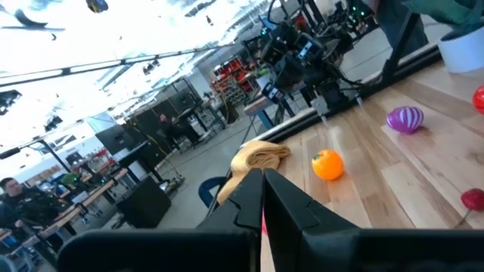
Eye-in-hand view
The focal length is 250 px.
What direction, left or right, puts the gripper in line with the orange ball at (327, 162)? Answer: Right.
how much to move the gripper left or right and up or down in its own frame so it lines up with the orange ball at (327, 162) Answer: 0.133 metres right, then 0.128 metres down.
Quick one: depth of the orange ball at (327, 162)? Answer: 0.423 metres.
